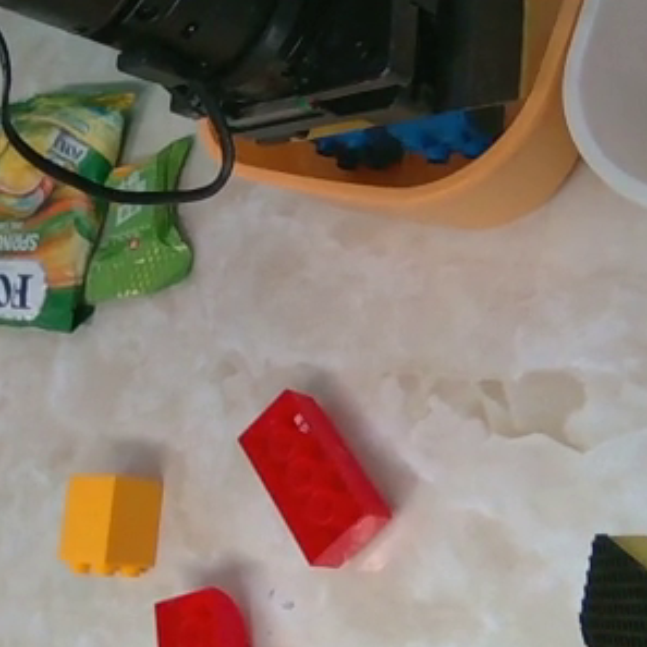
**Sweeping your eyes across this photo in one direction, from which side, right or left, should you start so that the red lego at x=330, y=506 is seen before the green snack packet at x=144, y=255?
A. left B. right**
B

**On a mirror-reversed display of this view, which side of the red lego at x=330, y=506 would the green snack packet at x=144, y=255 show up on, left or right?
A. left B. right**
B

